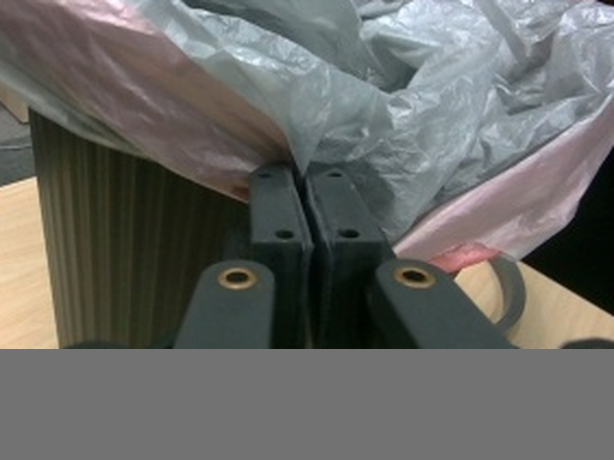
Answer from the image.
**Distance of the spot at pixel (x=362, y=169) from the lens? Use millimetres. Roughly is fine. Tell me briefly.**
The depth of the spot at pixel (x=362, y=169) is 127 millimeters.

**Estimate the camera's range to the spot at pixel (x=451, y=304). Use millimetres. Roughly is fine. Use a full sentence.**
In camera coordinates, the spot at pixel (x=451, y=304) has a depth of 66 millimeters.

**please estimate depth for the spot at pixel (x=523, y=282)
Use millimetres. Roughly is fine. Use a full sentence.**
The image puts the spot at pixel (x=523, y=282) at a depth of 564 millimeters.

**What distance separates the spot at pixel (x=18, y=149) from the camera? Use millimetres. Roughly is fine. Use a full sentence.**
Looking through the camera, the spot at pixel (x=18, y=149) is about 1503 millimeters away.

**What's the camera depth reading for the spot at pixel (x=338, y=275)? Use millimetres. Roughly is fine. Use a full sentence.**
The distance from the camera to the spot at pixel (x=338, y=275) is 81 millimeters.

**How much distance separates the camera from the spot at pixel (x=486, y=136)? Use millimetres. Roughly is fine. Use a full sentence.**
The distance between the lens and the spot at pixel (x=486, y=136) is 146 millimeters.

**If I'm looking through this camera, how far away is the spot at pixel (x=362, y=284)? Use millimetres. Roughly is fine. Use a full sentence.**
From the viewpoint of this photo, the spot at pixel (x=362, y=284) is 81 millimeters away.

